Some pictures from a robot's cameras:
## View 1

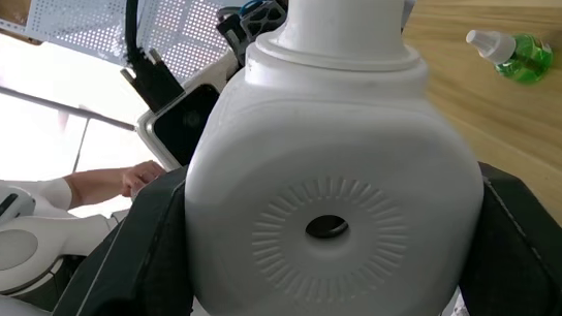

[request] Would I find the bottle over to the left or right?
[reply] right
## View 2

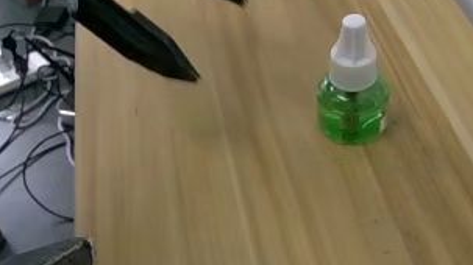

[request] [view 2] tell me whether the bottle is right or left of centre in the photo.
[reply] right
